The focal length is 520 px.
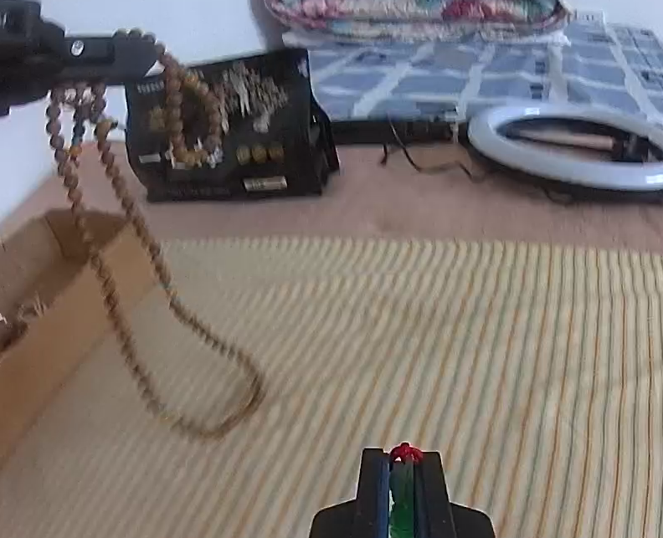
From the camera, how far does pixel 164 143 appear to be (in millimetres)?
550

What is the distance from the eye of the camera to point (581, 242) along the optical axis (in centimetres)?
38.8

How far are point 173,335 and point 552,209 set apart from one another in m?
0.339

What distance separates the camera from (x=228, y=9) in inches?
43.87

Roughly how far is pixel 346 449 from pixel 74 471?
0.182 metres

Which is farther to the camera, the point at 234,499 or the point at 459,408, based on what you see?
the point at 459,408

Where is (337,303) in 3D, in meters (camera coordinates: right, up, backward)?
(0.005, -0.025, -0.373)

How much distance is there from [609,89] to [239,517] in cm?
84.5

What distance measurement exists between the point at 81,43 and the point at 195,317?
0.252 meters

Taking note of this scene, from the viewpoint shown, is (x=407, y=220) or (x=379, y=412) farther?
(x=407, y=220)

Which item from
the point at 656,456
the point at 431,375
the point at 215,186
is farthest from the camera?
the point at 215,186

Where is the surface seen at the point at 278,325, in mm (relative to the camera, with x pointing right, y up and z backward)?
(-38, -40, -367)

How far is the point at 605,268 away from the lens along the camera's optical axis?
0.350 m

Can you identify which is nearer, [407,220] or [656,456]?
[656,456]

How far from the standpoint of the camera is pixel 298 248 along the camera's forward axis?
43.8 centimetres

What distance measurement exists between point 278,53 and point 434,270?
0.267m

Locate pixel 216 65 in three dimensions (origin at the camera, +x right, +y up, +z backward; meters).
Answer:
(-0.122, 0.212, -0.498)

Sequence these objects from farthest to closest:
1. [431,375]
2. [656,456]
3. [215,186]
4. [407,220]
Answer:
[215,186], [407,220], [431,375], [656,456]

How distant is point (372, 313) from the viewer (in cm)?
35.6

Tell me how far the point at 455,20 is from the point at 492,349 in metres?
0.993

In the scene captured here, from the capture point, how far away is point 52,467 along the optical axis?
294mm

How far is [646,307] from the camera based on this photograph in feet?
1.010

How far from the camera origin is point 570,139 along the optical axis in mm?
543
